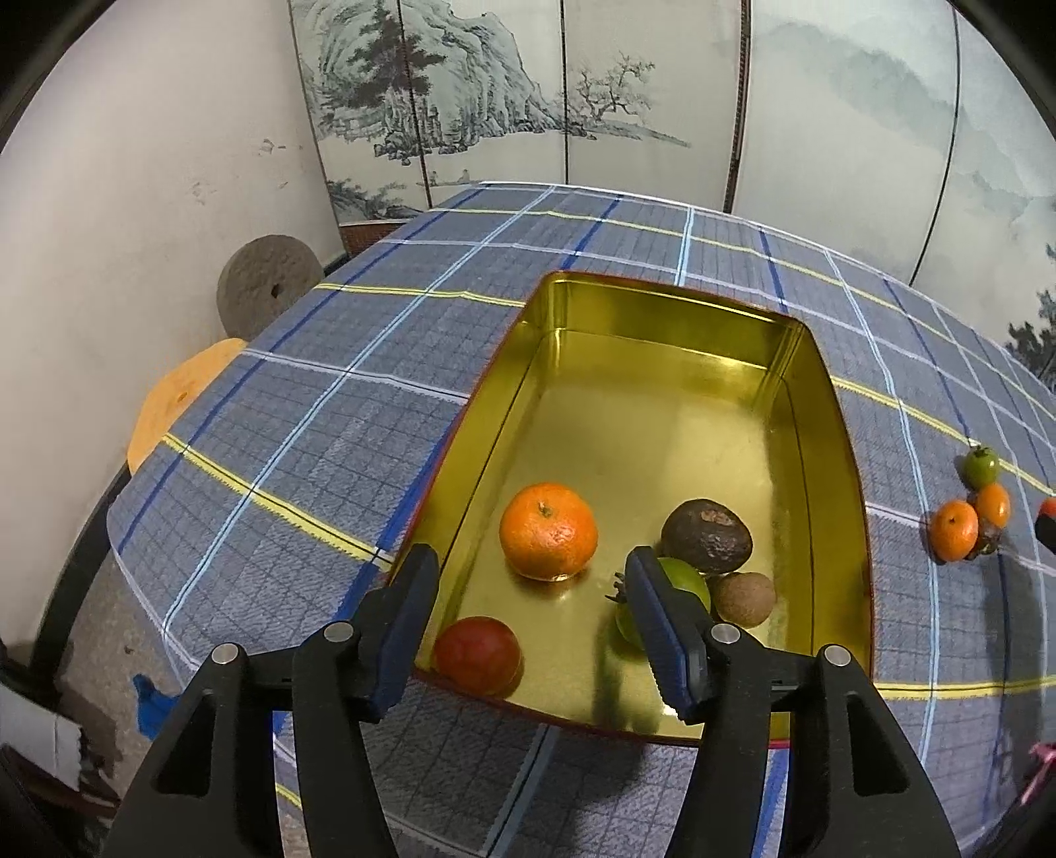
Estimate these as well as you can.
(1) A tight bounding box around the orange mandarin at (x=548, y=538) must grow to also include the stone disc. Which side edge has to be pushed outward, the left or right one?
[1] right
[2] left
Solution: [2]
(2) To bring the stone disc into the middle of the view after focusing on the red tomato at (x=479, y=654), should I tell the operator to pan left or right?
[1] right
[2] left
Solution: [2]
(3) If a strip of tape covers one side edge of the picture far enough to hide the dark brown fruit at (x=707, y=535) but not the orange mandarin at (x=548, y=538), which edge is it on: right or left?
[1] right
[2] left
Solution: [1]
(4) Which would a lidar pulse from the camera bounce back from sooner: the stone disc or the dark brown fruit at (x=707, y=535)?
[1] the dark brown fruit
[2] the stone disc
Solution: [1]
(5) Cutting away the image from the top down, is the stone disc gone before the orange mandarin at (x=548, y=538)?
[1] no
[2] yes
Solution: [2]
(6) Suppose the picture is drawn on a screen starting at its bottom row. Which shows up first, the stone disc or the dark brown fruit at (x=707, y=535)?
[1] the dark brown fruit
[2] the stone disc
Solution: [1]
